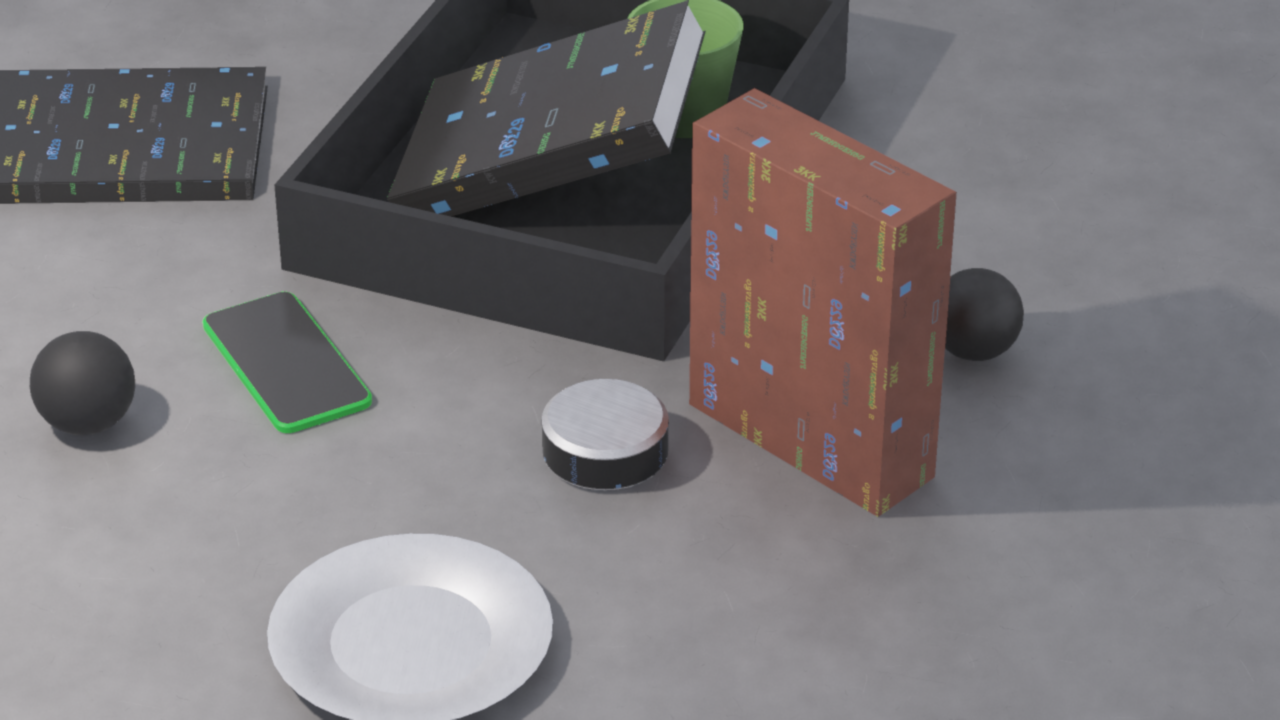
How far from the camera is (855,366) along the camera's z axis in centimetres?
198.8

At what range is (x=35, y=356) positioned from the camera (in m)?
2.180

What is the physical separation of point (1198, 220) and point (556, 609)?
25.22 inches

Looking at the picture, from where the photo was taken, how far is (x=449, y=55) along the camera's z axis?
96.47 inches

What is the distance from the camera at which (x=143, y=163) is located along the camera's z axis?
2342mm

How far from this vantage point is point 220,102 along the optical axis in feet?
7.907

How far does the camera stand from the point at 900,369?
197.9 centimetres

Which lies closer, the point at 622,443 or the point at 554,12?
the point at 622,443

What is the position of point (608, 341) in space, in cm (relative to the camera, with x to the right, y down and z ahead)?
(-2.2, -1.3, 218.5)

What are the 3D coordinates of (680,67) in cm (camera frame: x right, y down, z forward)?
(3.0, -21.4, 226.5)

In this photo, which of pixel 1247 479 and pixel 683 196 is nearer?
pixel 1247 479

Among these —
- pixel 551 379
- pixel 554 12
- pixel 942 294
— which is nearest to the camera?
pixel 942 294

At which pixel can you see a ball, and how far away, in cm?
(82, 383), 206.3 cm

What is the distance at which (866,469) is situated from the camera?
79.81 inches

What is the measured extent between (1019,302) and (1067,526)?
19.0cm

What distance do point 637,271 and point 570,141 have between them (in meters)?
0.137

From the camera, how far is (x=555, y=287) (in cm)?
217.5

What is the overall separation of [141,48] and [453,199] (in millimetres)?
380
